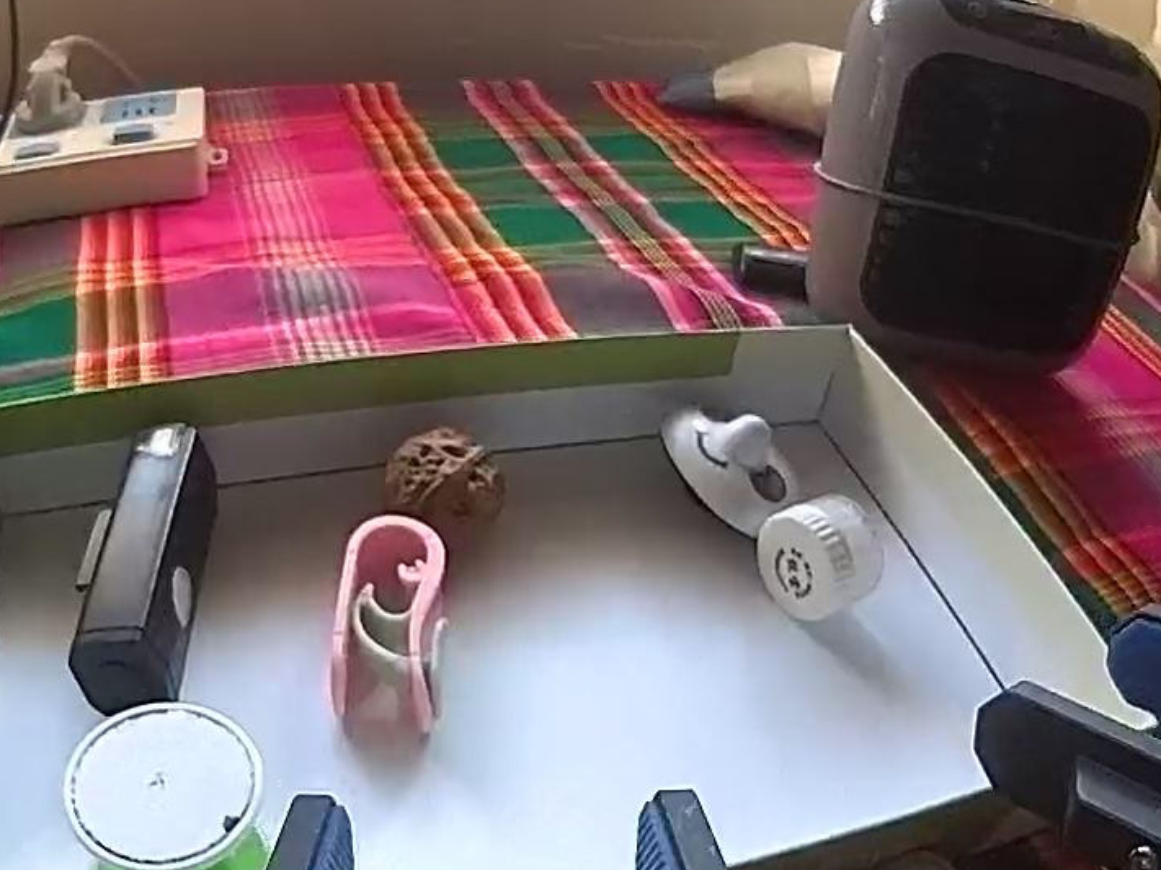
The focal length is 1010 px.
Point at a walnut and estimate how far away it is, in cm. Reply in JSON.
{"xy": [440, 475], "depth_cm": 22.4}
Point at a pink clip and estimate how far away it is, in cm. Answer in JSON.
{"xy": [394, 563], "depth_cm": 22.2}
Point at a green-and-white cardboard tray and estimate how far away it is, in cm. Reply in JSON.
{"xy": [621, 660], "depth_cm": 22.0}
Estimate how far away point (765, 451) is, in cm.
24.1
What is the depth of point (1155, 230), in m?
0.44
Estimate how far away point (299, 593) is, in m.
0.23
